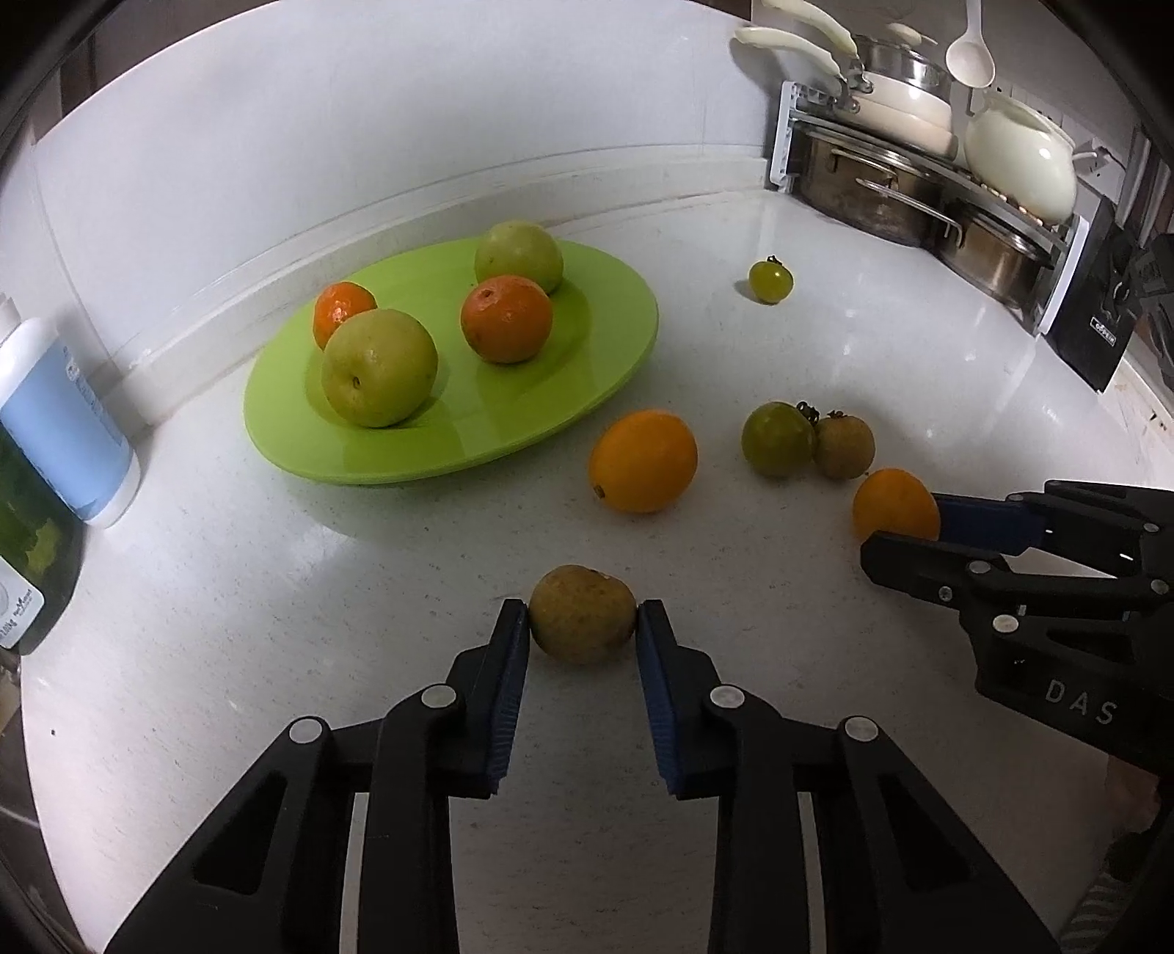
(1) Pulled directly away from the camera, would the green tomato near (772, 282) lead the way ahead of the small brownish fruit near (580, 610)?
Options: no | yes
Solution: yes
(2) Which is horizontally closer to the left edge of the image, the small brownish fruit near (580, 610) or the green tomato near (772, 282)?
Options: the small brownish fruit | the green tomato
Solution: the small brownish fruit
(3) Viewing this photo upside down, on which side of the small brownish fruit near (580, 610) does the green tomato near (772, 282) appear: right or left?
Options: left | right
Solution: left
